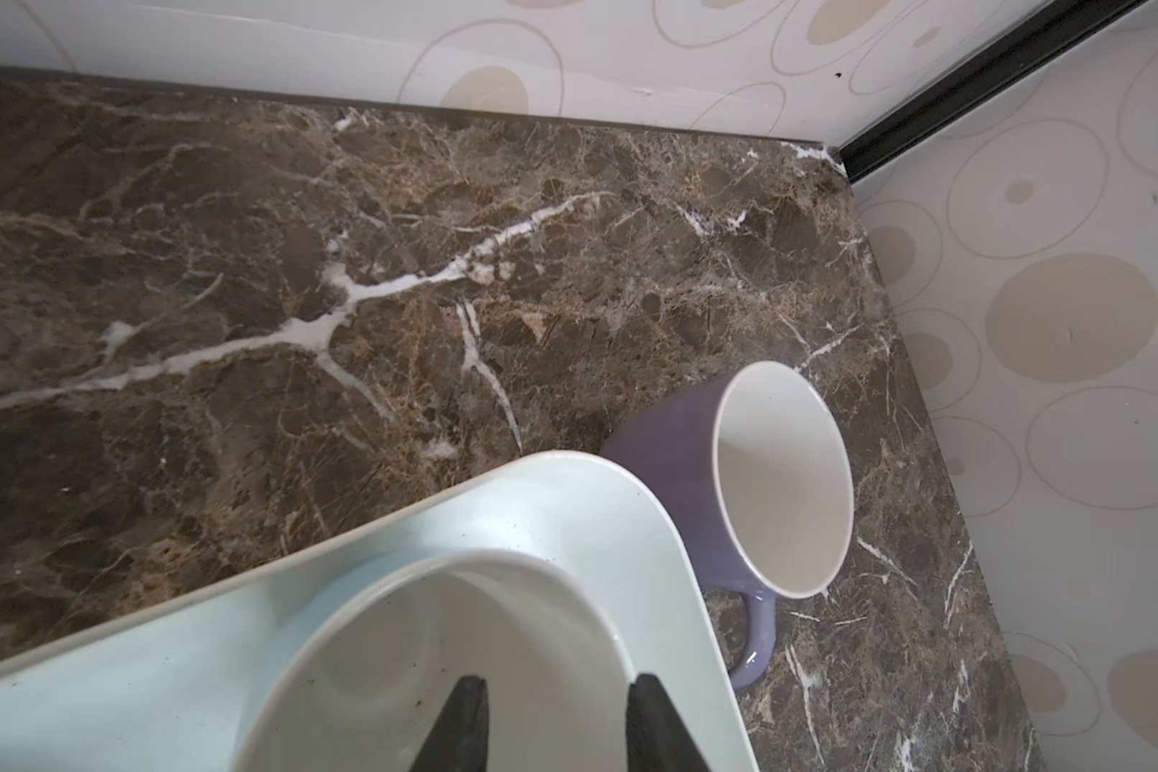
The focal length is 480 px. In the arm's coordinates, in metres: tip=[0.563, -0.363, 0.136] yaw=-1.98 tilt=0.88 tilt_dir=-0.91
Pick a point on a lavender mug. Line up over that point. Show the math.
Lavender mug: at (737, 449)
Where the gripper would land: (404, 644)
Offset right in the picture ≈ 0.146 m
Offset up in the picture ≈ 0.081 m
Picture right, in the arm's axes = (cos(yaw), sin(yaw)) = (cos(-1.98), sin(-1.98)) = (-0.398, -0.917)
Picture up, in the arm's axes = (-sin(yaw), cos(yaw)) = (0.917, -0.398)
Move = offset right · picture right + offset up · picture up = 0.146 · (-0.398, -0.917) + 0.081 · (0.917, -0.398) = (0.016, -0.166) m
New position = tip + move = (0.563, -0.363) + (0.016, -0.166) = (0.579, -0.529) m
Length of the move = √(0.016² + (-0.166)²) = 0.167 m
Lined up before moving (within 0.02 m)? 0.167 ≥ 0.02, so no
